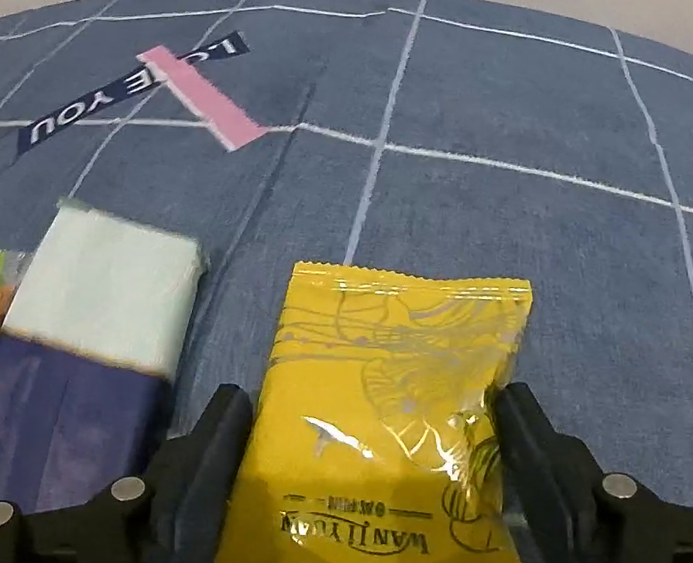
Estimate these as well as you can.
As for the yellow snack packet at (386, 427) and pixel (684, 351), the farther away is pixel (684, 351).
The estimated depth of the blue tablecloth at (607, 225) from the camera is 6 inches.
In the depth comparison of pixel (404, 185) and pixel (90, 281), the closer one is pixel (90, 281).
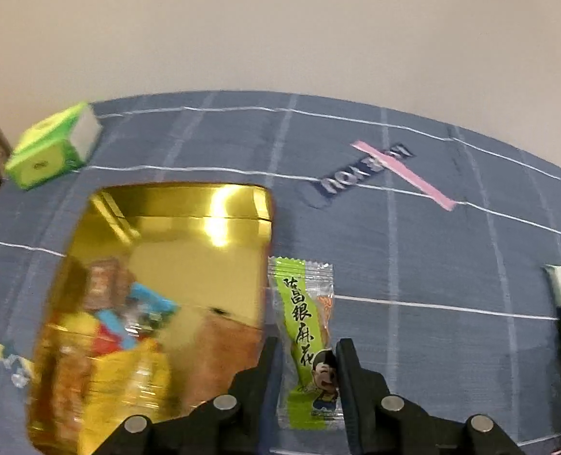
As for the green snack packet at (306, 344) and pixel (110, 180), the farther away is pixel (110, 180).
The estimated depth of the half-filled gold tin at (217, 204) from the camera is 10 inches.
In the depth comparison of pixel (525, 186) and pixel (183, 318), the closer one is pixel (183, 318).
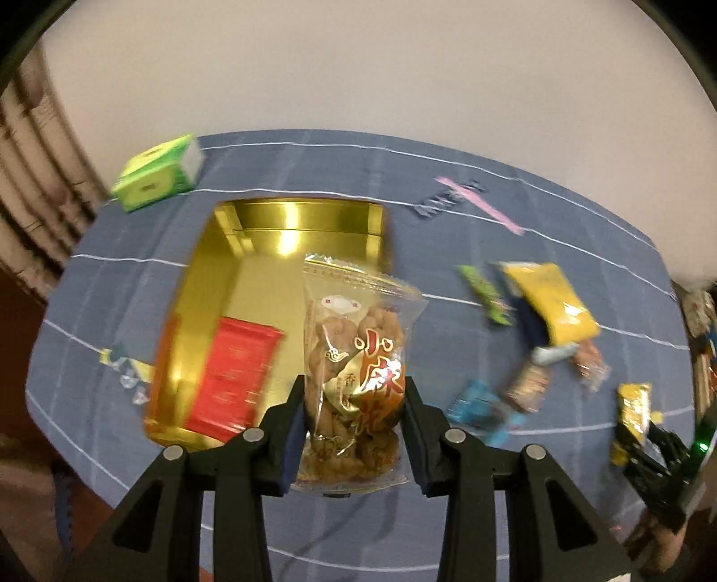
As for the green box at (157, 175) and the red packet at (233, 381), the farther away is the green box.
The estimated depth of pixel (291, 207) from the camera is 10 inches.
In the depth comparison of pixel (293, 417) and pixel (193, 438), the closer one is pixel (293, 417).
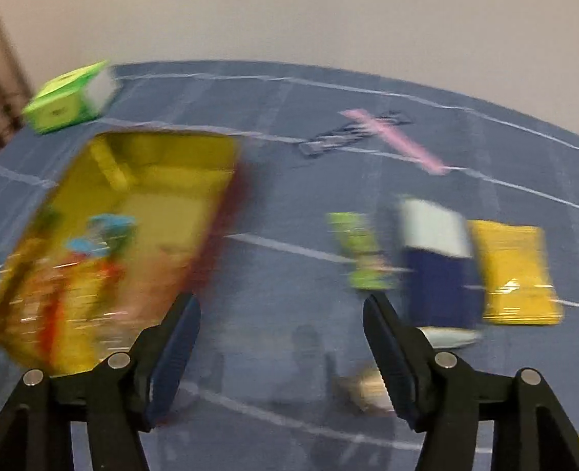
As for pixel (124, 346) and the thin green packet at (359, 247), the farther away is the thin green packet at (359, 247).
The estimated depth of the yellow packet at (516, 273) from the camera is 8 inches.
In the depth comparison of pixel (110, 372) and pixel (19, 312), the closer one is pixel (110, 372).
